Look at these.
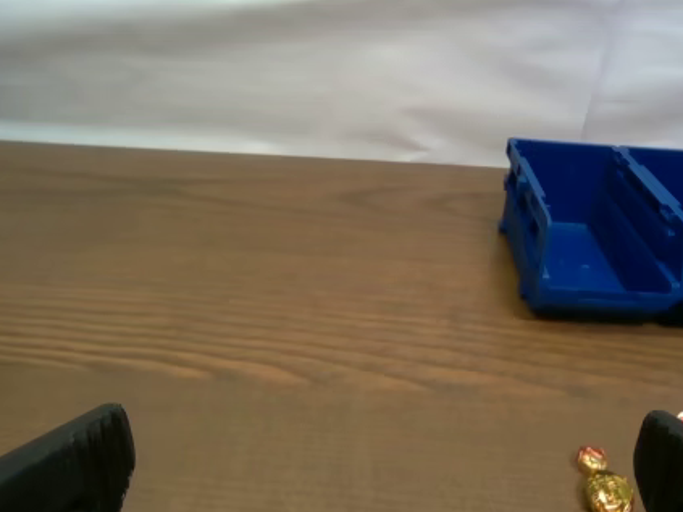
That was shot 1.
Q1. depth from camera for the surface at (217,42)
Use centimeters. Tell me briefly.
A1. Around 55.1 centimetres.

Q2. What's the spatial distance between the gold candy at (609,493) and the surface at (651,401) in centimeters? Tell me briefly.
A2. Estimated: 8.9 centimetres.

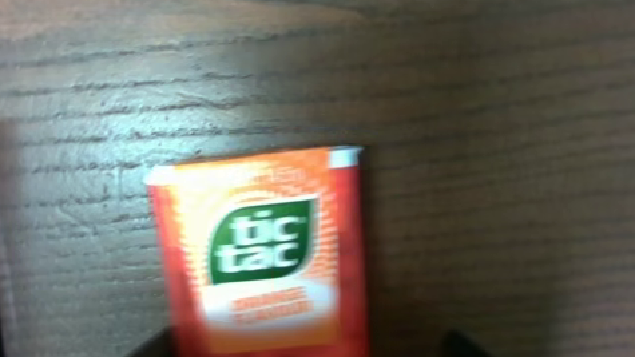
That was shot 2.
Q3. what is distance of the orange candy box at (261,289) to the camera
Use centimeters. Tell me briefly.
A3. About 7.9 centimetres from the camera.

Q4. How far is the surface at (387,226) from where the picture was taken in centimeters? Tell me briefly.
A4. 9.5 centimetres or so.

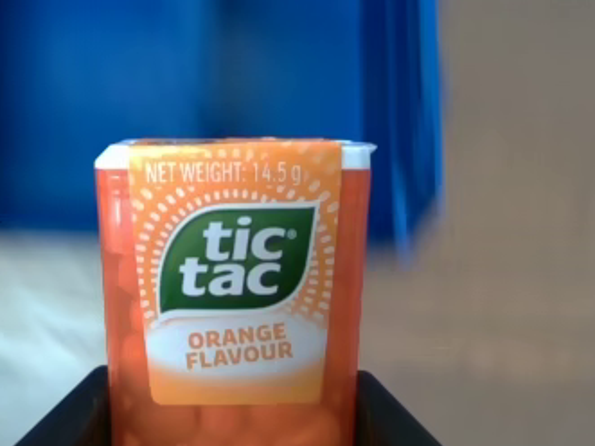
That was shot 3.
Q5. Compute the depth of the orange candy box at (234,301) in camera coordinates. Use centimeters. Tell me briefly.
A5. Looks like 7.7 centimetres.

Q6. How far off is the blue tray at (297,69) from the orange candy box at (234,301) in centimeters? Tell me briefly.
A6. 25.7 centimetres

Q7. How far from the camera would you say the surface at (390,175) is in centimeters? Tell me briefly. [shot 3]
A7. It's 26.6 centimetres away.

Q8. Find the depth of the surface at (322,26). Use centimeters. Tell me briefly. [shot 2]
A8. Roughly 9.0 centimetres from the viewpoint.

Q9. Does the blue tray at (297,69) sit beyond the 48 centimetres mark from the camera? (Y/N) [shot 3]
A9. N

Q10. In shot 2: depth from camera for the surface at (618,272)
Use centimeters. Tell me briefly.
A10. Depth: 9.9 centimetres.

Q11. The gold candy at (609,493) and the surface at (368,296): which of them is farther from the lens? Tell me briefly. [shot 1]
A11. The more distant is the surface at (368,296).

